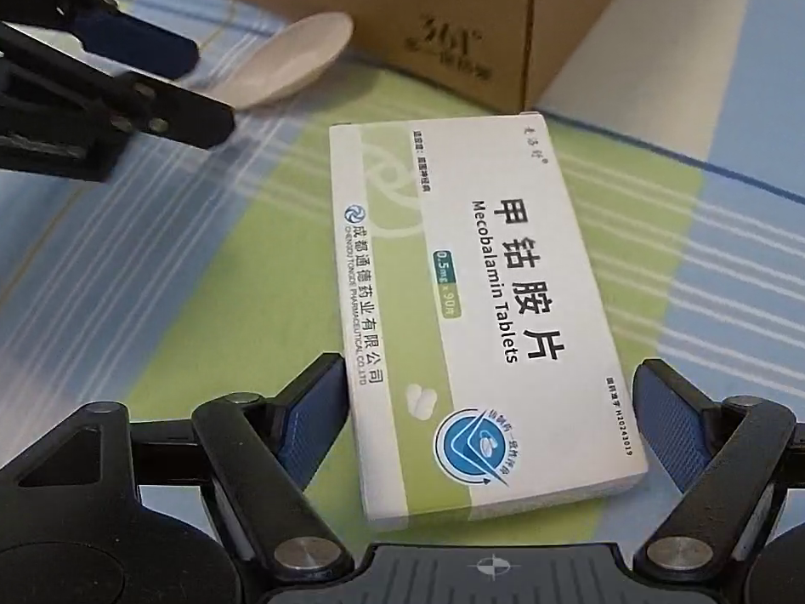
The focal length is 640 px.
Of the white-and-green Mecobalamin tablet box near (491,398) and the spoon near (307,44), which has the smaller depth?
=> white-and-green Mecobalamin tablet box
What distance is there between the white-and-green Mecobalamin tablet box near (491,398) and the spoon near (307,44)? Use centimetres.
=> 16.2
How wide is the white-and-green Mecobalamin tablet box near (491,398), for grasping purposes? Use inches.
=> 2.4
